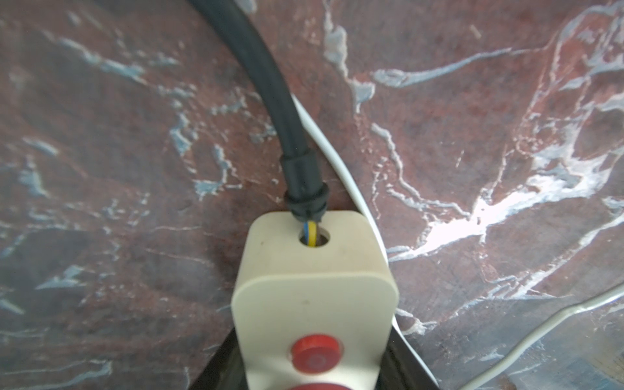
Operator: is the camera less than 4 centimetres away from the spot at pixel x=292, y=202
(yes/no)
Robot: No
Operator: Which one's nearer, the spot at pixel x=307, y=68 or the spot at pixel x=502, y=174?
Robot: The spot at pixel x=307, y=68
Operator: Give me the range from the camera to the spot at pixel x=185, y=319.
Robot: 9.4 centimetres
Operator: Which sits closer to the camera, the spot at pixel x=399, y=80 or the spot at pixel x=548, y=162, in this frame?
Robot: The spot at pixel x=399, y=80
